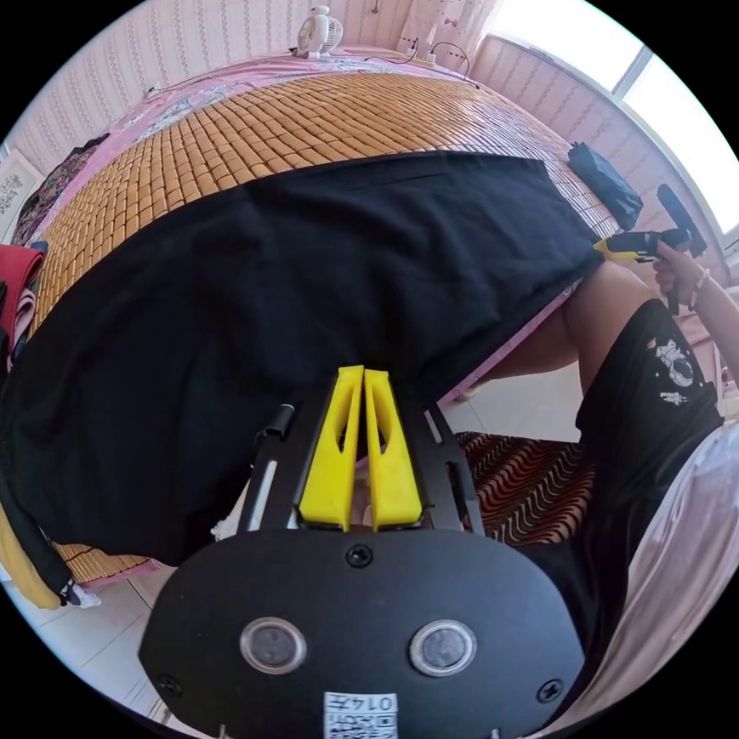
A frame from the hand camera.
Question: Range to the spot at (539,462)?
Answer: 12.4 inches

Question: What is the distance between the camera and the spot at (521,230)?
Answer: 9.1 inches

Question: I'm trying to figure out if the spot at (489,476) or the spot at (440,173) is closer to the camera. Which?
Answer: the spot at (440,173)

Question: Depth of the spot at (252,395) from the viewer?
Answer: 6.5 inches

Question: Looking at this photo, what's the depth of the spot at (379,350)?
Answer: 7.3 inches

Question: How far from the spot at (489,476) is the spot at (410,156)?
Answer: 20.4 inches

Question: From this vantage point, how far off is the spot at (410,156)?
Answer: 9.2 inches

